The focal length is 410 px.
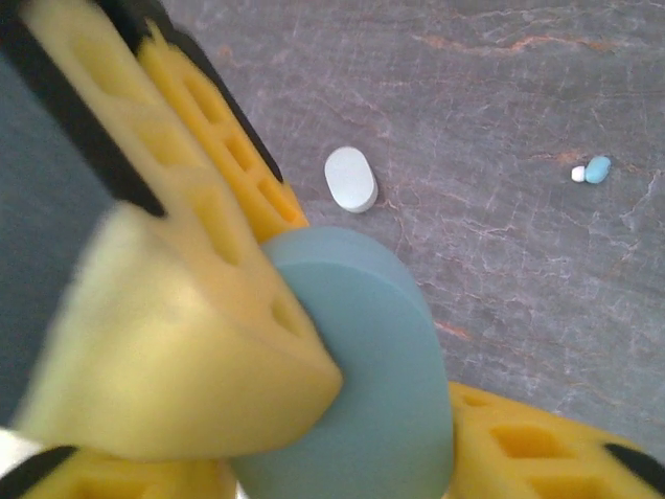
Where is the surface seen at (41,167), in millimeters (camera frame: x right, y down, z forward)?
(-25, -7, 35)

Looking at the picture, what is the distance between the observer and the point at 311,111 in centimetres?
41.8

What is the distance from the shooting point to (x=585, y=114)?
330 millimetres

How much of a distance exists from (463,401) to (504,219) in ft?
0.95

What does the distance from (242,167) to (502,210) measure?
30.3 centimetres

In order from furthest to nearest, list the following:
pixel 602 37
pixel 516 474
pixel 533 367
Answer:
pixel 602 37 > pixel 533 367 > pixel 516 474

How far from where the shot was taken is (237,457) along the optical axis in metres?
0.07

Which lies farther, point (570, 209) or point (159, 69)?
point (570, 209)

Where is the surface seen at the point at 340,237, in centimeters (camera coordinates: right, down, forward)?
(0.1, -0.2, 7.2)

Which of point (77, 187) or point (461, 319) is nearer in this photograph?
point (77, 187)

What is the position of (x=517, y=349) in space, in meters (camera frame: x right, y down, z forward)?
(0.145, 0.079, 0.319)

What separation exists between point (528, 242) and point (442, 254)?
6.9 cm

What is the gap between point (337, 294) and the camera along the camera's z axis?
0.206 ft

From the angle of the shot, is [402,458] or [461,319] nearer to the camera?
[402,458]

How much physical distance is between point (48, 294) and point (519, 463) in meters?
0.06

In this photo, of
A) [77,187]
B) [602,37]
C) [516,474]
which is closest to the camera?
[77,187]

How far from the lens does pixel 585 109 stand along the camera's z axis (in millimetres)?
331

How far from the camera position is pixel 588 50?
1.108ft

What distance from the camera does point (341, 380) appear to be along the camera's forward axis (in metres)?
0.07

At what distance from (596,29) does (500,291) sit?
0.773 ft

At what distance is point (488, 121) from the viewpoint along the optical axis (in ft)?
1.17

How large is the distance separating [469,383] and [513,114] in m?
0.23

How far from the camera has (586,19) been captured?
1.122 ft
